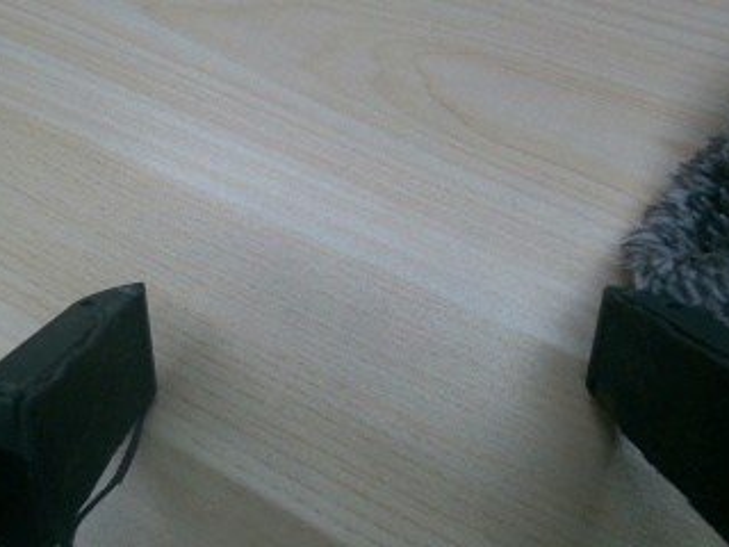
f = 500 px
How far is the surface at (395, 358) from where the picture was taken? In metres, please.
0.103 metres
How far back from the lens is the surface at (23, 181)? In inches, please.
4.6 inches
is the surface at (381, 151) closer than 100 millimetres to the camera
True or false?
false
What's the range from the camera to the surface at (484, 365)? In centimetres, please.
10.4 centimetres
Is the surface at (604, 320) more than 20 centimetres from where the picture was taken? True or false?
false
